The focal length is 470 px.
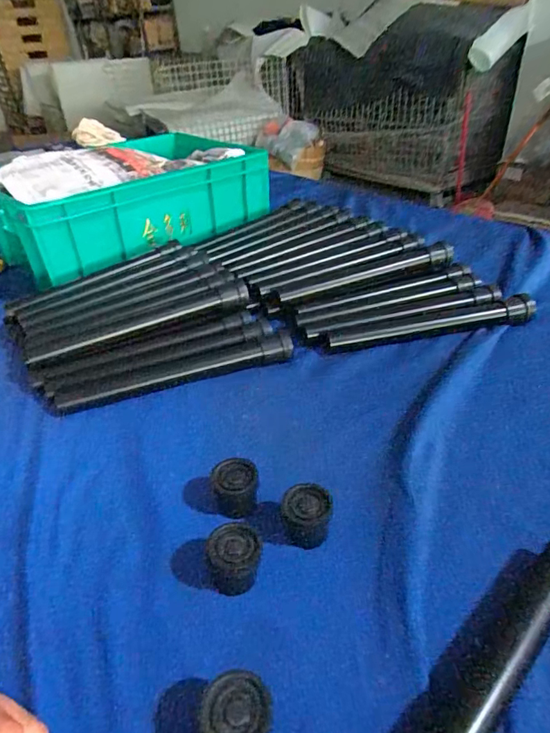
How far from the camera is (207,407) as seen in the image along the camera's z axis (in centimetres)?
46.7

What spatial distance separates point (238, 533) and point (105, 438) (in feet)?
0.618

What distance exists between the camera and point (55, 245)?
630 mm

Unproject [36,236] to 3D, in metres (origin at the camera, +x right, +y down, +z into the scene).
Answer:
(-0.309, -0.169, 0.608)

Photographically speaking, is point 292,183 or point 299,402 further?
point 292,183

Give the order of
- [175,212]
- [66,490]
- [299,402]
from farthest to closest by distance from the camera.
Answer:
[175,212], [299,402], [66,490]

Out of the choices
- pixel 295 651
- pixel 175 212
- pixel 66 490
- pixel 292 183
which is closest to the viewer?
pixel 295 651

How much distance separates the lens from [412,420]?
1.367 ft

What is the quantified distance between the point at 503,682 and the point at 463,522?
0.112 metres

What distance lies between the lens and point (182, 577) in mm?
322

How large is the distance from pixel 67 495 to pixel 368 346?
34.0 cm

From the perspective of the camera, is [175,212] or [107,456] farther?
[175,212]

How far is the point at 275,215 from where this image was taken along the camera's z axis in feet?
2.577

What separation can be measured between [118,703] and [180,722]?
0.037 m

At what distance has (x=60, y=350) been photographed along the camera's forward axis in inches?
19.74

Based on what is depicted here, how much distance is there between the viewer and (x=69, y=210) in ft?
1.980

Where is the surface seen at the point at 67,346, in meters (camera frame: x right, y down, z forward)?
(-0.223, -0.022, 0.504)

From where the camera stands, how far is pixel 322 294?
0.591m

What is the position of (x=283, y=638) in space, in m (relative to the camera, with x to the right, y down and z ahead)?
(0.005, 0.167, 0.288)

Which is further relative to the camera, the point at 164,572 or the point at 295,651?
the point at 164,572

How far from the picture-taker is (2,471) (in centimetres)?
41.0

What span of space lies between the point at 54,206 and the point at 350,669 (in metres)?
0.591

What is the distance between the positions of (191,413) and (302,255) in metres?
0.312
